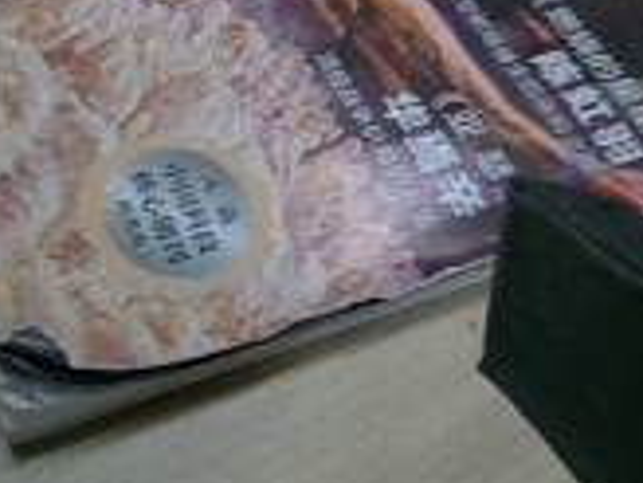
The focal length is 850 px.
How far is pixel (x=311, y=72) from where the picture was taken? No need to be exact. Answer: About 6 inches
How far back from the lens is pixel (x=72, y=312)? No need to be exact. Answer: About 5 inches
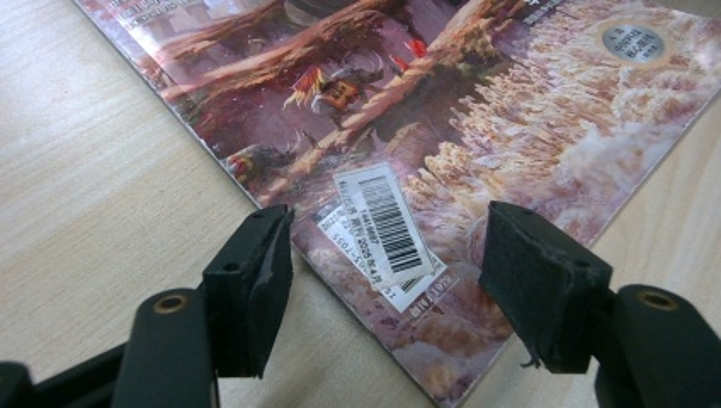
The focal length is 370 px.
How far is pixel (x=480, y=250) from where the picture was taken? No need to be exact. Answer: About 4 inches
How far back from the lens is pixel (x=696, y=160)? No need to be exact. Answer: About 5 inches
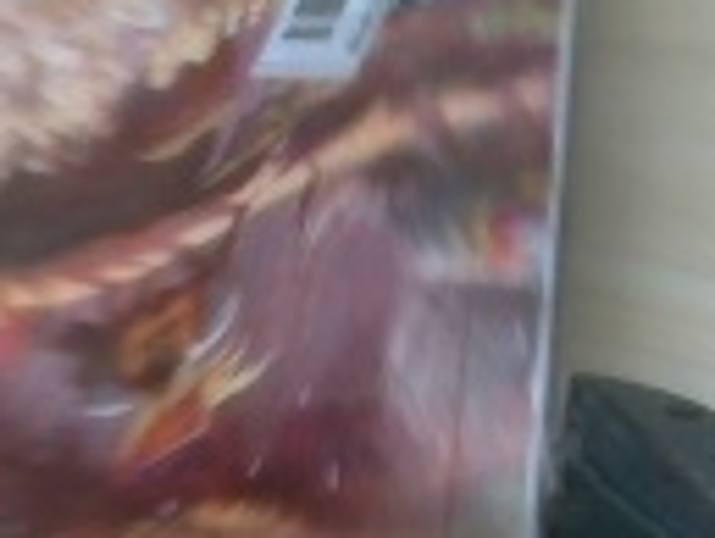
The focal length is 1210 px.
How far is pixel (x=141, y=474) from where the picture was taken? No need to be exact. Answer: About 5 inches
How far back from the lens is pixel (x=80, y=346)? No need to be exact. Answer: About 6 inches
